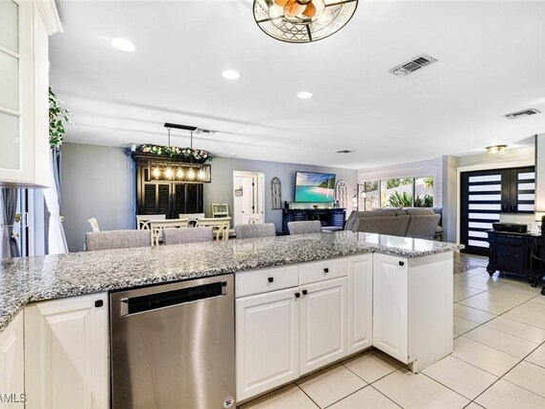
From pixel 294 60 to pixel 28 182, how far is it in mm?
1998

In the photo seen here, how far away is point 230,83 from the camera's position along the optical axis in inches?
101

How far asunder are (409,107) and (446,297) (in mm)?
2227

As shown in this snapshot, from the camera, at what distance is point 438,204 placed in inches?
274

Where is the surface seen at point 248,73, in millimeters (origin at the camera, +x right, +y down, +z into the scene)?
(-218, -1196, 2386)

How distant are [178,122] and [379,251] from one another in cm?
318

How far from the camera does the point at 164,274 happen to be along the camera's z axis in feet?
4.46

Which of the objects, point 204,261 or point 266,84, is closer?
point 204,261

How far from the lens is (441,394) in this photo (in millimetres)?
1786

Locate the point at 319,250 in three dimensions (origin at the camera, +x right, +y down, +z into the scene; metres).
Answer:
(0.36, 0.35, 2.03)

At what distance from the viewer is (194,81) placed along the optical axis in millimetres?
2520

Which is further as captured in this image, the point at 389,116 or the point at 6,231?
the point at 389,116

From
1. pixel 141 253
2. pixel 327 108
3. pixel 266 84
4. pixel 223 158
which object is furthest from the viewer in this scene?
pixel 223 158

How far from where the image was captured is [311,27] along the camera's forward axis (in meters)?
1.53

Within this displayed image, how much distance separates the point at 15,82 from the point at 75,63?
1.20 m

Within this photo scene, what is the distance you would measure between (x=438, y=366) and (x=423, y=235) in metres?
4.41

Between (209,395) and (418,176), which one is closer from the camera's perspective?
(209,395)

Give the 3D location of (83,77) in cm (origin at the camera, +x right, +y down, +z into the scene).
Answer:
(-177, -119, 241)

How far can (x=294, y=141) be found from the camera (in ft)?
16.6

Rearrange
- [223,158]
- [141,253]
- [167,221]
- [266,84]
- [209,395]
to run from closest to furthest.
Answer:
[209,395] → [141,253] → [266,84] → [167,221] → [223,158]

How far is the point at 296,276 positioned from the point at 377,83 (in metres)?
2.07

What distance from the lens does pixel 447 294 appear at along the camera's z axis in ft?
7.27

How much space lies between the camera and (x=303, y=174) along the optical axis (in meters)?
8.04
